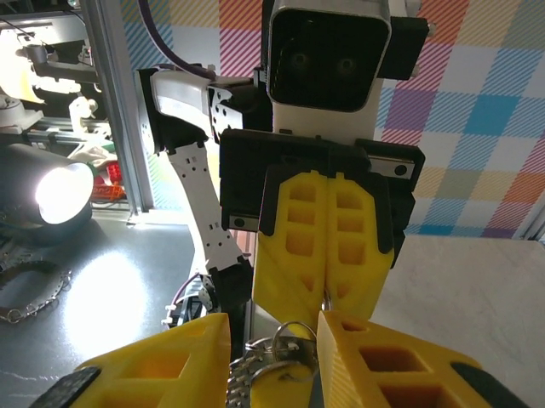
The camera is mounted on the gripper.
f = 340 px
Tell me if the keys at (280,387) is nearer to the camera than 0.05 m. Return a boolean. False
Tell me if pixel (404,259) is nearer to the camera than 1 m. Return a boolean. True
Tell me if pixel (421,76) is nearer to the camera than 2 m. Return a boolean. True
Tell me if pixel (146,299) is nearer to the camera than 0.99 m. Return a boolean. True
